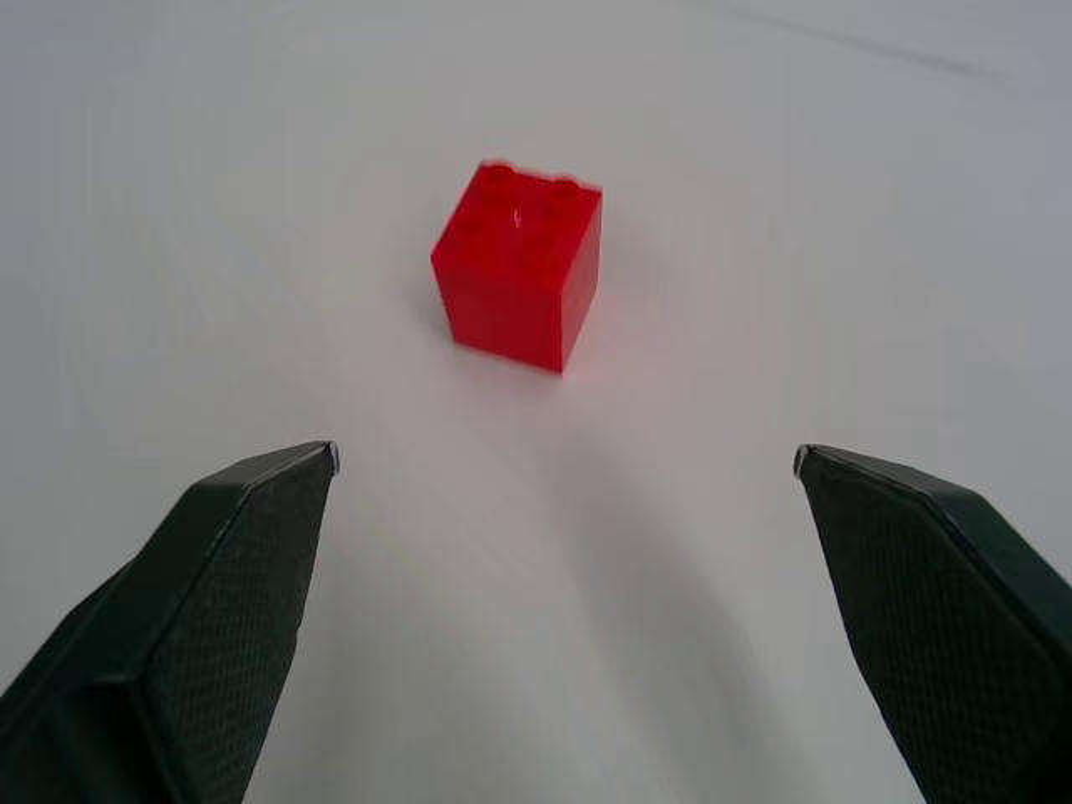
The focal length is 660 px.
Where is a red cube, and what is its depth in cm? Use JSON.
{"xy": [515, 258], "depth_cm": 14.5}
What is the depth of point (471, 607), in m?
0.137
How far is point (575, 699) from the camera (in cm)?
12.8
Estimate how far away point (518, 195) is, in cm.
15.2
